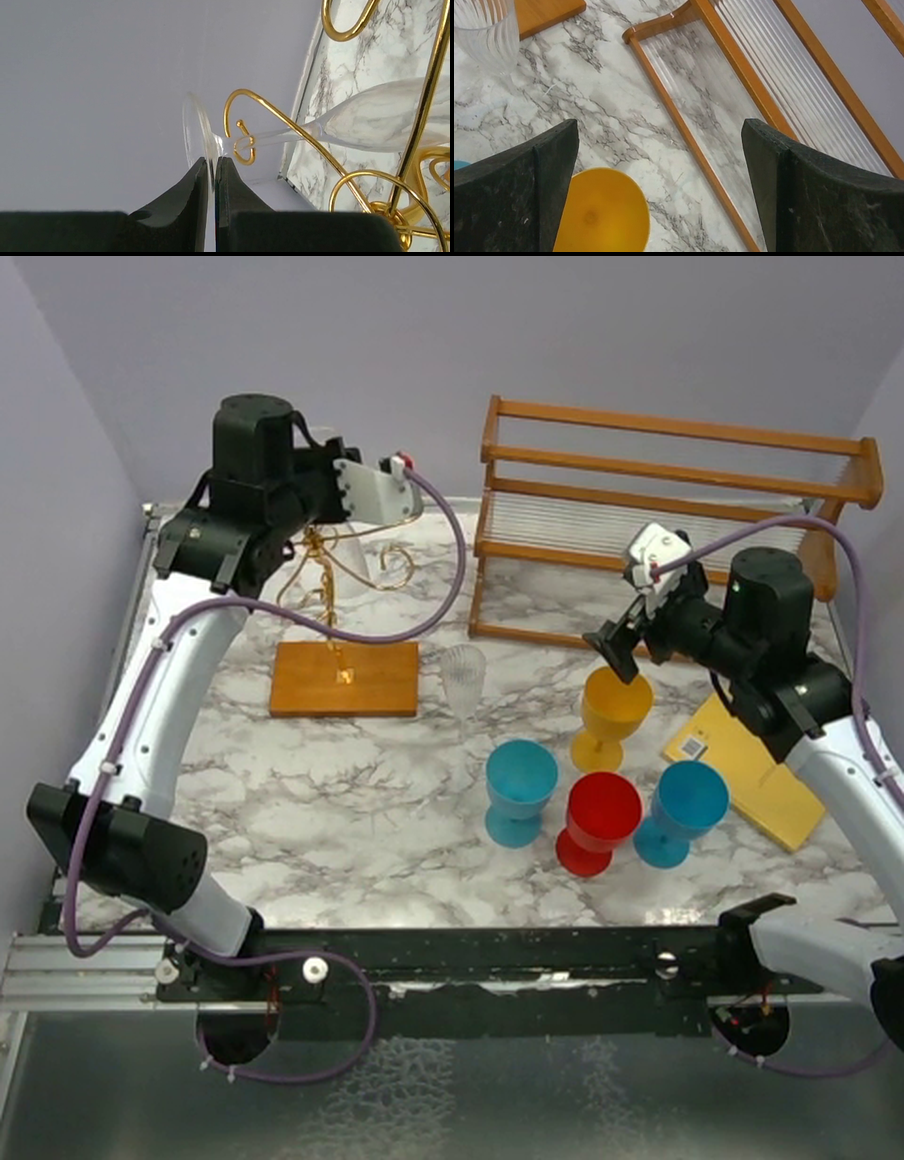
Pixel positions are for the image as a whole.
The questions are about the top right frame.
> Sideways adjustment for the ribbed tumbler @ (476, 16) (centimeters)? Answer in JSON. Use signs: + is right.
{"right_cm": -16.2}
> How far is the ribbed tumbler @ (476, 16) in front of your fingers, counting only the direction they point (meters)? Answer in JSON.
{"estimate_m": 0.128}
